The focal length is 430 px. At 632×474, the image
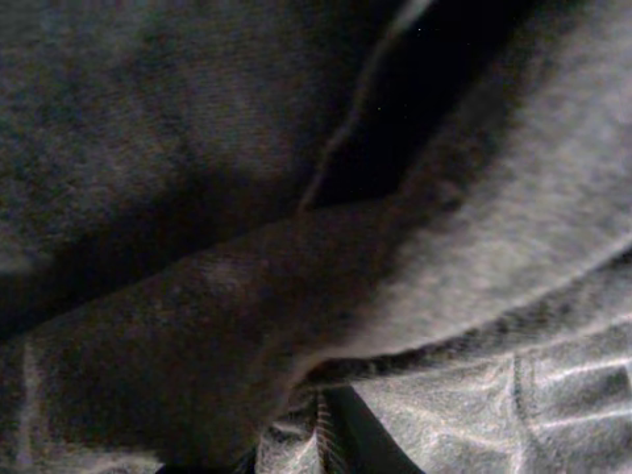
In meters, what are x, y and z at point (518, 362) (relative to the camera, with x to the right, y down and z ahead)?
(0.053, 0.033, 0.116)

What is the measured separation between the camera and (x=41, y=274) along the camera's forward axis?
0.076 m

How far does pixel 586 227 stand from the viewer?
0.261 feet

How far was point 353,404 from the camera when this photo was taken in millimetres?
75

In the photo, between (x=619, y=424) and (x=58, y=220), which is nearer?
(x=58, y=220)

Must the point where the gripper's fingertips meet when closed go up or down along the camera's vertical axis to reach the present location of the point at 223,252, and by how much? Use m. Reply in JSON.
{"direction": "up", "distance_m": 0.032}

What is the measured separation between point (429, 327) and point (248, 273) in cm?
3.5

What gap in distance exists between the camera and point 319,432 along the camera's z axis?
9.1cm

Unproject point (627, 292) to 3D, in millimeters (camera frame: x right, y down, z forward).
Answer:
(63, 11, 91)

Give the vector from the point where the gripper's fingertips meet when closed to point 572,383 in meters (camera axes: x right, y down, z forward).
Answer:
(0.077, 0.006, 0.028)

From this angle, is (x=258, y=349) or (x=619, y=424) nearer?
(x=258, y=349)

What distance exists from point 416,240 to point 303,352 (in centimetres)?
3.0

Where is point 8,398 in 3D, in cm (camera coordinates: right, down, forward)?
(-6.3, 3.3, 8.3)

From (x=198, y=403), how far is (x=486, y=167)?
0.223ft

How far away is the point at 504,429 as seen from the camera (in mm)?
126

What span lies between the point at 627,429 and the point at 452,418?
0.057 m

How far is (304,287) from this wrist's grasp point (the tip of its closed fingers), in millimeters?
31

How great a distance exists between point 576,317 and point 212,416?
76 millimetres

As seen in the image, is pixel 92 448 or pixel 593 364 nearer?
pixel 92 448

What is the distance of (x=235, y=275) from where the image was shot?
78 mm

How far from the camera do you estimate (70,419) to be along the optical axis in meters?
0.085

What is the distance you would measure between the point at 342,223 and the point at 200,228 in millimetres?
26

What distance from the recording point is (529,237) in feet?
0.252

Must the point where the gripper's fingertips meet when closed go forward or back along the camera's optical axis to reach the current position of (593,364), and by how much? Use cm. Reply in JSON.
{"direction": "forward", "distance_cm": 2.4}

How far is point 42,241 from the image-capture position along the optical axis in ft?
0.238
